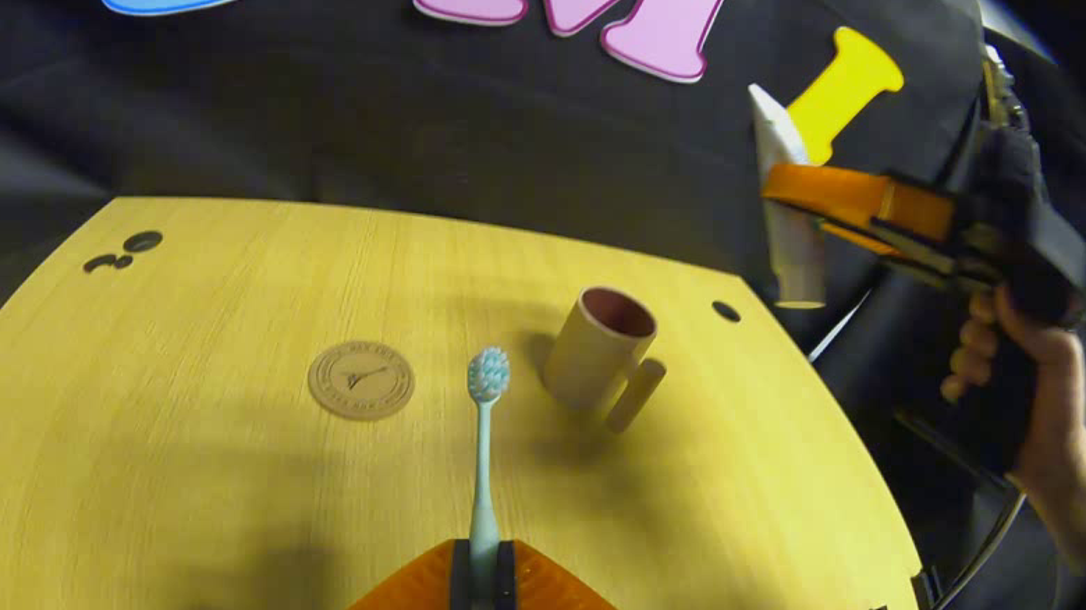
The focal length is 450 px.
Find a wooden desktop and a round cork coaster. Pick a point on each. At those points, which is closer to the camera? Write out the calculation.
Wooden desktop: at (156, 468), depth ≈ 24.8 cm
Round cork coaster: at (361, 379), depth ≈ 37.9 cm
Depths: 24.8 < 37.9
Answer: wooden desktop
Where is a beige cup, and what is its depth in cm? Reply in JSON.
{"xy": [596, 351], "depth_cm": 37.5}
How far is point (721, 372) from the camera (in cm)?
55.4
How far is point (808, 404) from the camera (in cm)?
56.5
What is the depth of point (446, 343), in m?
0.449
